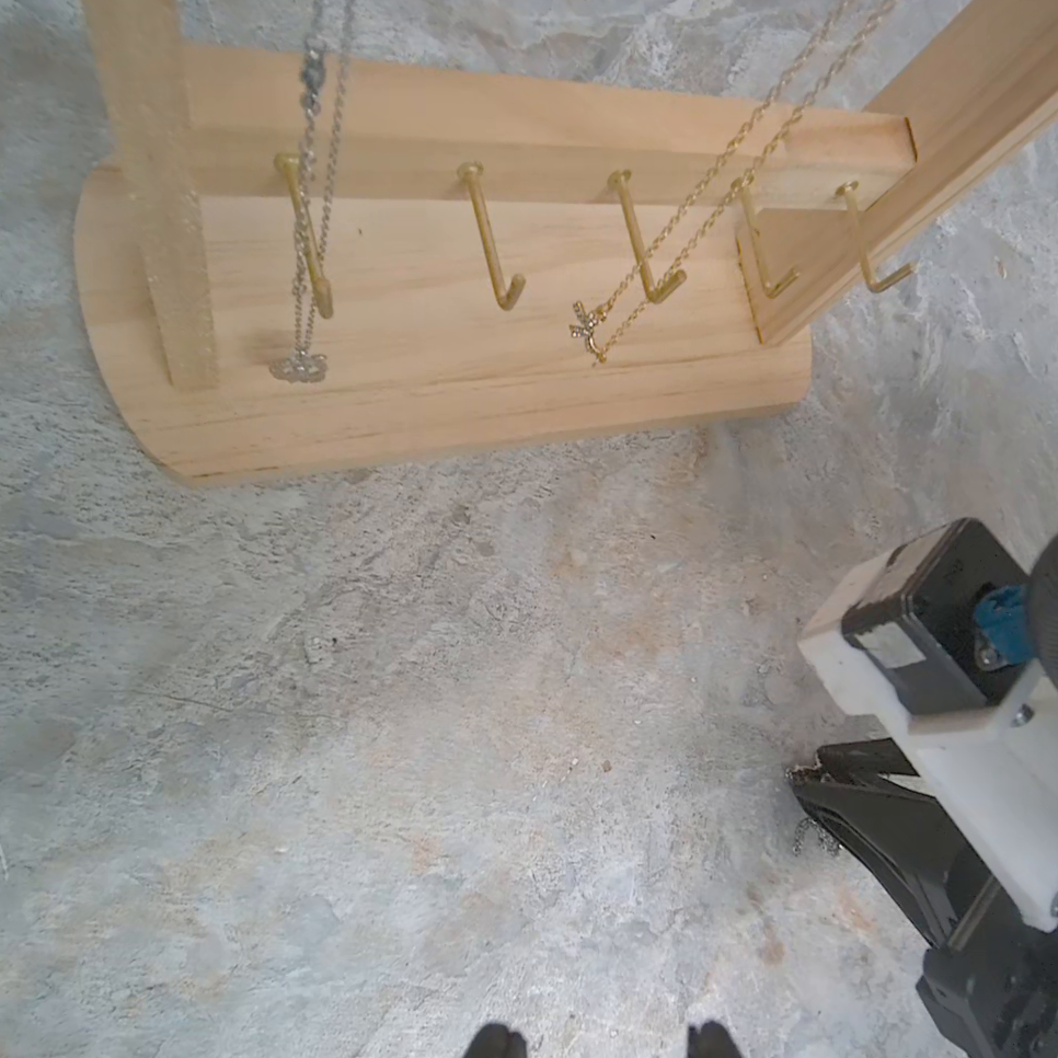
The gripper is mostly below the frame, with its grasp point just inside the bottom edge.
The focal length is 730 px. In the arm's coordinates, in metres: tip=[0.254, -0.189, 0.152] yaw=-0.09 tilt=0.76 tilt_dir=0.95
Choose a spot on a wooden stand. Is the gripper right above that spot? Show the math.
Wooden stand: at (450, 372)
Spot straight below the gripper: (401, 889)
Gap right in the picture ≈ 0.006 m
Gap up in the picture ≈ 0.150 m
Picture right, in the arm's axes = (cos(yaw), sin(yaw)) = (cos(-0.09), sin(-0.09)) = (0.996, -0.090)
Picture up, in the arm's axes = (-sin(yaw), cos(yaw)) = (0.090, 0.996)
Move = gap right × picture right + gap up × picture up = 0.006 × (0.996, -0.090) + 0.150 × (0.090, 0.996) = (0.019, 0.149) m
Goal = tip + move = (0.254, -0.189) + (0.019, 0.149) = (0.273, -0.040) m
Distance to move = √(0.019² + 0.149²) = 0.150 m
Lined up (within 0.02 m)? 0.150 ≥ 0.02, so no
